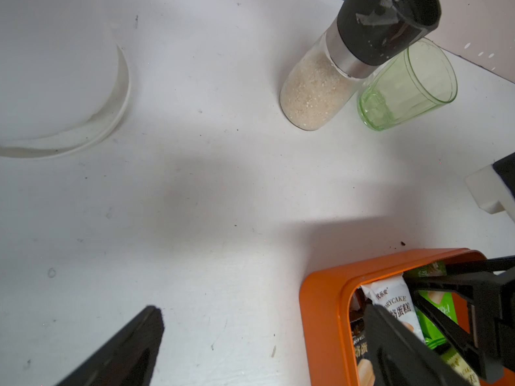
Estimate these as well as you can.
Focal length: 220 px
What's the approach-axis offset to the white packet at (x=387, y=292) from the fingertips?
The remaining forward travel before the fingers are even with the white packet at (x=387, y=292) is 6.7 centimeters.

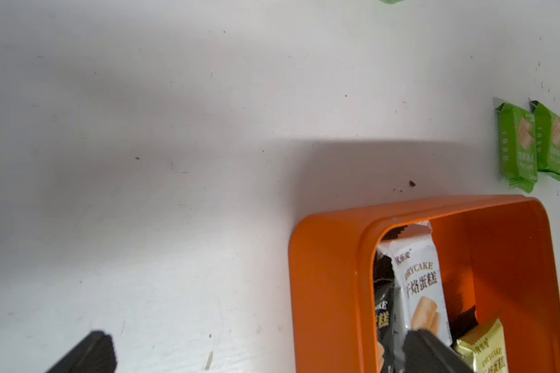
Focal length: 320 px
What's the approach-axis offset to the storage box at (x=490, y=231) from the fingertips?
The remaining forward travel before the fingers are even with the storage box at (x=490, y=231) is 14.2 centimeters.

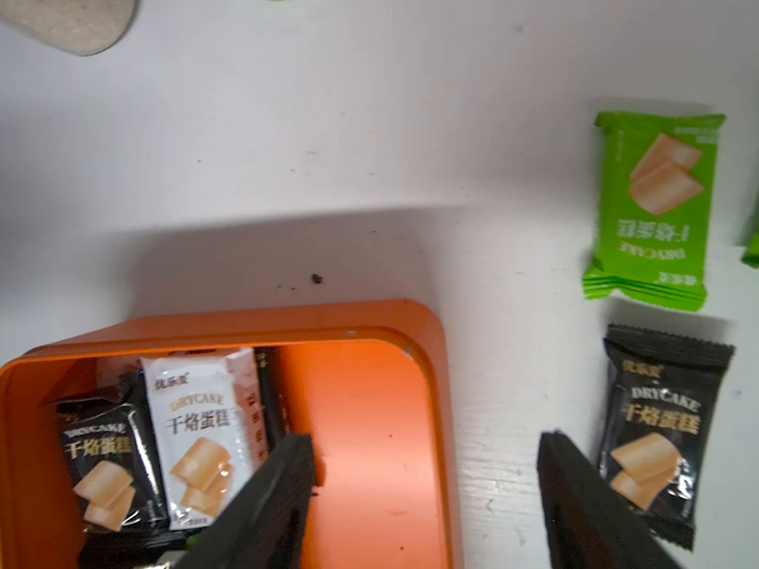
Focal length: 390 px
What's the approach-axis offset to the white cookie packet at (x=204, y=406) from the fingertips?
The remaining forward travel before the fingers are even with the white cookie packet at (x=204, y=406) is 5.7 centimeters.

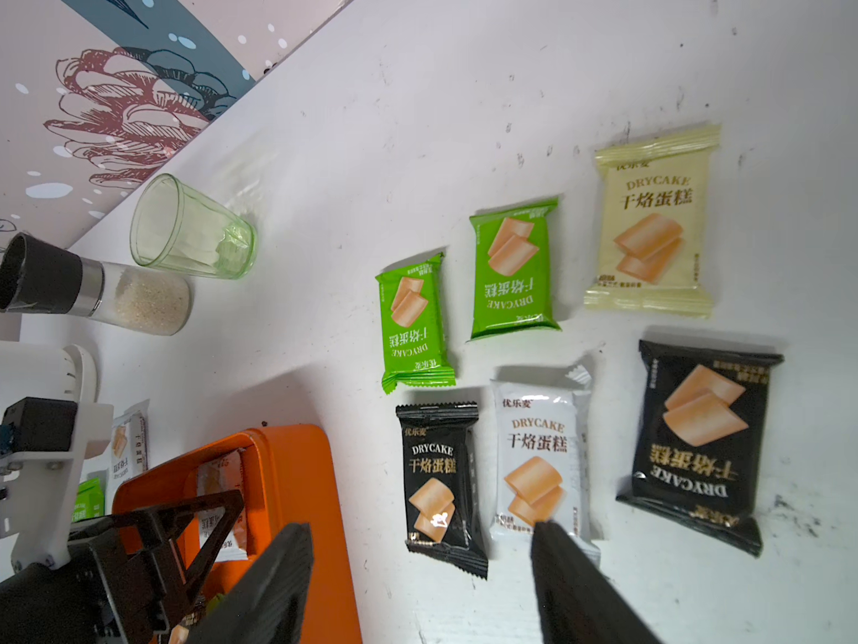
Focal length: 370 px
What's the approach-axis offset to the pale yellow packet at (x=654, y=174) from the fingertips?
The remaining forward travel before the fingers are even with the pale yellow packet at (x=654, y=174) is 14.0 centimeters.

